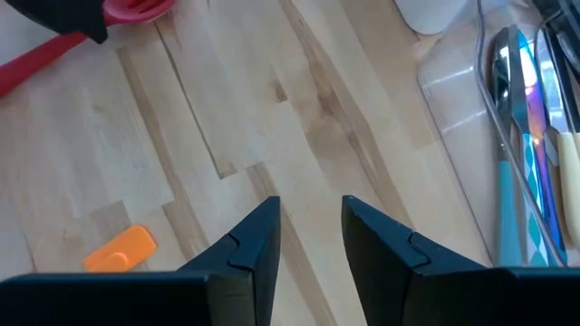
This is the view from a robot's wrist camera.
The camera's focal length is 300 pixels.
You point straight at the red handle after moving 25.3 centimeters left and 3.9 centimeters up.
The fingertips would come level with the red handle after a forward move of 17.6 centimeters.
